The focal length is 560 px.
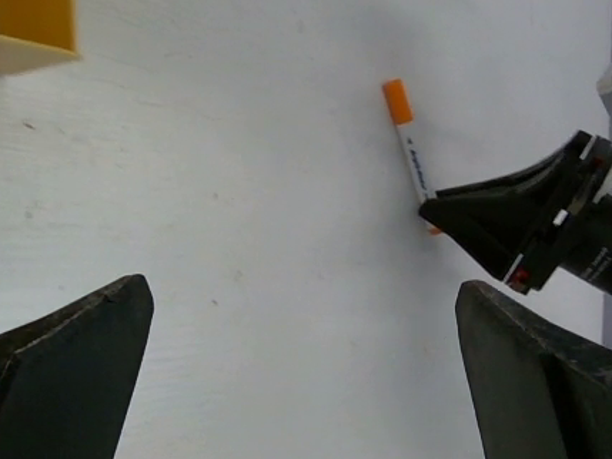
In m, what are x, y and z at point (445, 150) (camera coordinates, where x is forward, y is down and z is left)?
(0.452, -0.064, -0.114)

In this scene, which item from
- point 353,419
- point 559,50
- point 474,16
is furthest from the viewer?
point 559,50

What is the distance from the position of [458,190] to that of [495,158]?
5.34 inches

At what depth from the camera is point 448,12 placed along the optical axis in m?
0.45

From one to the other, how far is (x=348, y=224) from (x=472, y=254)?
0.10 meters

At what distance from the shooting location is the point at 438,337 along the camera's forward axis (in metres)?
0.45

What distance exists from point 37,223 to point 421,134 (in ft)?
0.94

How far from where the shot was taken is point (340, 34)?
1.169 feet

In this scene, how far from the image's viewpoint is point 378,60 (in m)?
0.38

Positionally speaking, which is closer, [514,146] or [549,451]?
[549,451]

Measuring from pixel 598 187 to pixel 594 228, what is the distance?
0.090ft

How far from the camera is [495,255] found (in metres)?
0.39

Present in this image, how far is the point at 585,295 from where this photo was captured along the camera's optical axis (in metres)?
0.71

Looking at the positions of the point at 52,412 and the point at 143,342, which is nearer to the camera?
the point at 52,412

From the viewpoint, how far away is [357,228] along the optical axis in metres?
0.38

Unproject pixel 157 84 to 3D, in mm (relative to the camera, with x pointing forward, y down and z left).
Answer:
(265, -68, 70)

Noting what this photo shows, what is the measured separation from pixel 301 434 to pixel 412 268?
151 mm

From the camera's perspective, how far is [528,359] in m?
0.10

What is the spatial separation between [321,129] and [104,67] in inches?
5.50

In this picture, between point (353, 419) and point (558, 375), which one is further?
point (353, 419)

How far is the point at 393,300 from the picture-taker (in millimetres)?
407

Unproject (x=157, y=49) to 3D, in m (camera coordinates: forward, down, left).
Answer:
(0.264, -0.085, 0.070)

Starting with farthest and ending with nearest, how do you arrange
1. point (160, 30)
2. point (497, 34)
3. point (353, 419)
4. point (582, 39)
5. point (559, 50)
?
point (582, 39) > point (559, 50) > point (497, 34) > point (353, 419) > point (160, 30)
